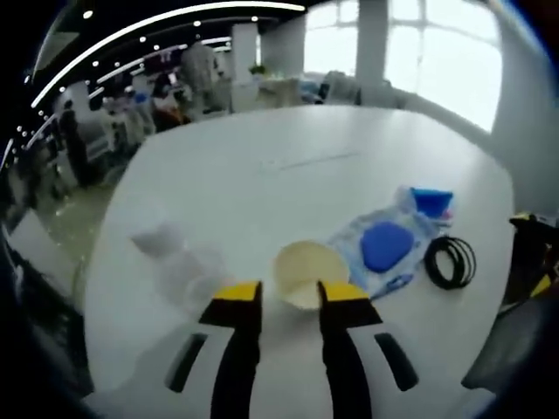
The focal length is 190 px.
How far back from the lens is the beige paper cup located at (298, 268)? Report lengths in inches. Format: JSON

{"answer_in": 6.5}

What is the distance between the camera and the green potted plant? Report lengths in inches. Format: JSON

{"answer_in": 105.6}

